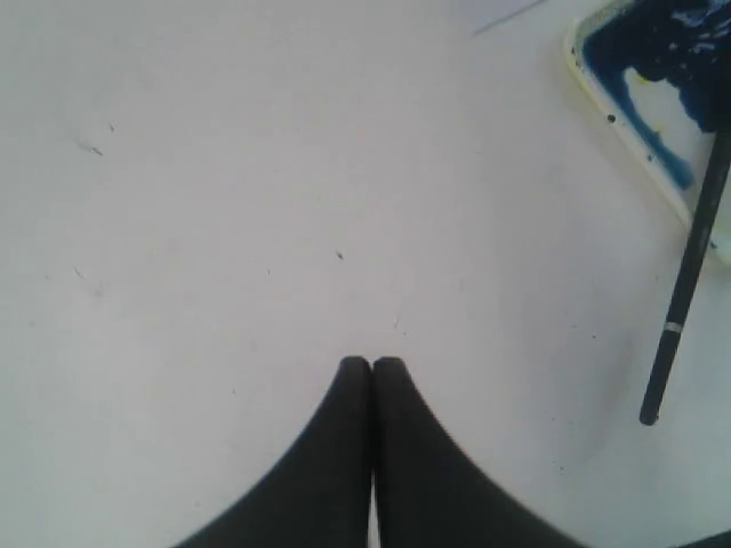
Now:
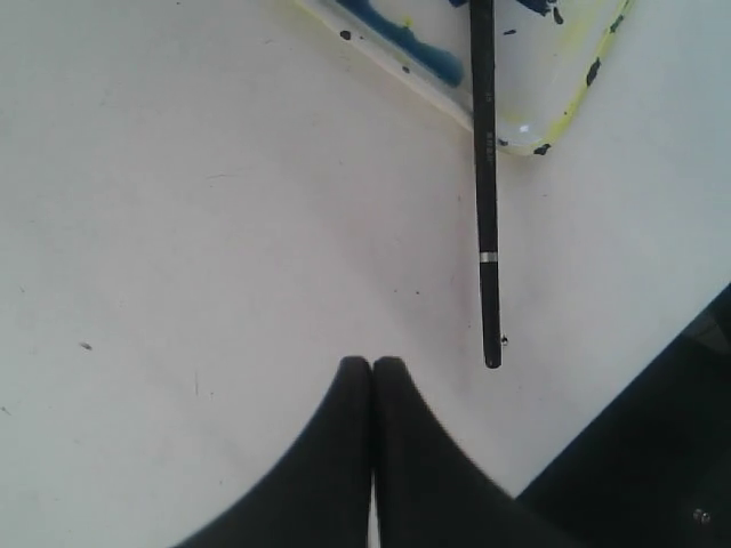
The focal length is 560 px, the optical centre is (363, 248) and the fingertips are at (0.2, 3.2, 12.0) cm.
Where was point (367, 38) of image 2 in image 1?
[627, 126]
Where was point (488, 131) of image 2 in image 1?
[704, 228]
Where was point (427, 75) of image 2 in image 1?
[664, 170]
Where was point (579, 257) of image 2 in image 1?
out of view
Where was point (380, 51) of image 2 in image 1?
[634, 139]
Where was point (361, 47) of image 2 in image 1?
[620, 131]
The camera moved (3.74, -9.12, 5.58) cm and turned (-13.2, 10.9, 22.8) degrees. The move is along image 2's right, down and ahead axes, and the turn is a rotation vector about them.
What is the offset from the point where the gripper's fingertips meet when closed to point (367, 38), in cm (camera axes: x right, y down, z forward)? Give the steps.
Match in image 1: (627, 126)
Lens distortion: small
With the camera's turn undone = (627, 126) rotated by (13.2, -10.9, -22.8) degrees = (433, -82)
Parallax in y = -82 - 38 = -120 px
Pixels from centre = -82 - 248 = -330 px
Depth = (focal length · move down - pixels from centre · move ahead) / parallax = (560 · (-9.12) - (-330) · 5.58) / (-120) = (-5107.2 - (-1841.4)) / (-120) = -3265.8 / (-120) = 27.2 cm
Right of the camera = (x - centre x) · depth / focal length = (367 - 363) · 27.2 / 560 = 0.2 cm
Down from the camera = (y - centre y) · depth / focal length = (38 - 248) · 27.2 / 560 = -10.2 cm
Offset = (right, down, depth) - fingertips = (0.2, -10.2, 27.2) - (0.2, 3.2, 12.0) = (0.0, -13.4, 15.2) cm
Between the fingers? no
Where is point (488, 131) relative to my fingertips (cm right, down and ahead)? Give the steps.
Match in image 1: (704, 228)
Lens distortion: small
With the camera's turn undone = (704, 228) rotated by (13.2, -10.9, -22.8) degrees = (532, -3)
Parallax in y = -3 - 131 = -134 px
Pixels from centre = -3 - 248 = -251 px
Depth = (focal length · move down - pixels from centre · move ahead) / parallax = (560 · (-9.12) - (-251) · 5.58) / (-134) = (-5107.2 - (-1400.58)) / (-134) = -3706.62 / (-134) = 27.7 cm
Right of the camera = (x - centre x) · depth / focal length = (488 - 363) · 27.7 / 560 = 6.2 cm
Down from the camera = (y - centre y) · depth / focal length = (131 - 248) · 27.7 / 560 = -5.8 cm
Offset = (right, down, depth) - fingertips = (6.2, -5.8, 27.7) - (0.2, 3.2, 12.0) = (6.0, -9.0, 15.7) cm
Between the fingers? no
